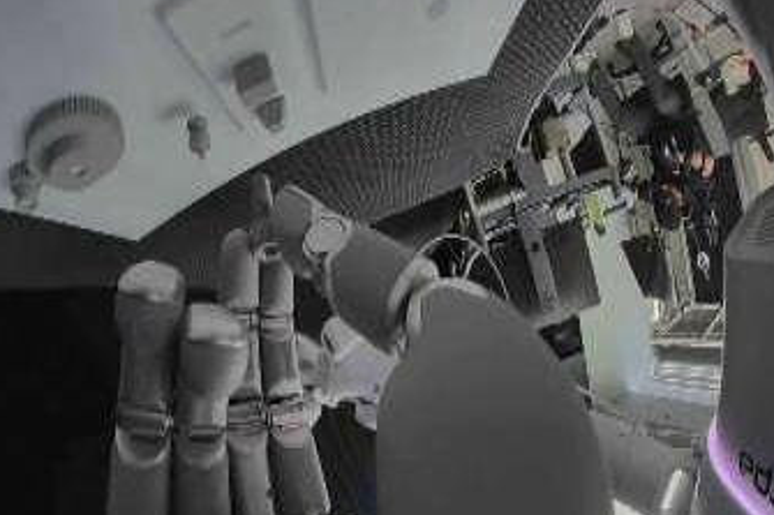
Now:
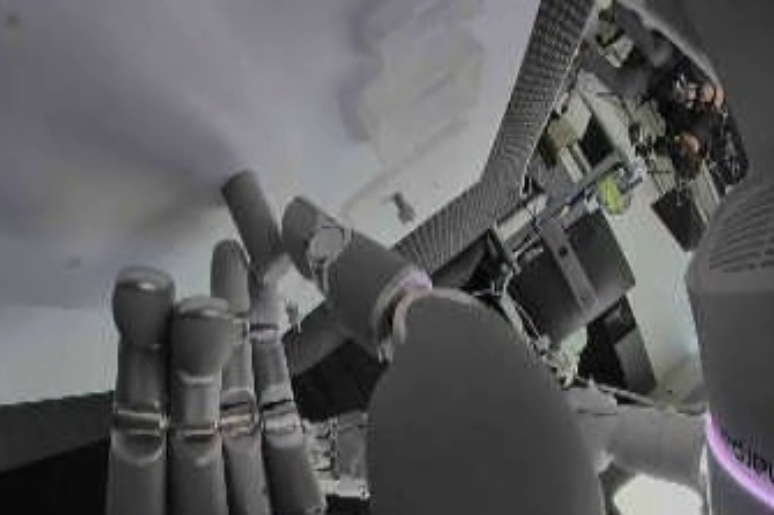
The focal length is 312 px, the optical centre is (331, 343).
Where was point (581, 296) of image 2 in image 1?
[544, 297]
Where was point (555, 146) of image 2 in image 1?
[547, 143]
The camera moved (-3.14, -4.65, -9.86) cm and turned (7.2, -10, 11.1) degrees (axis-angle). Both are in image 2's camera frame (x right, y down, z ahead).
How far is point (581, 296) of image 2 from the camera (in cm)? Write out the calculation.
Match in image 1: (544, 297)
Lens distortion: too large to triangulate
Depth by eye ≈ 98.7 cm
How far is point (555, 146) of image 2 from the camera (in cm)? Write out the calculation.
Match in image 1: (547, 143)
Lens distortion: too large to triangulate
Depth by eye ≈ 103.1 cm
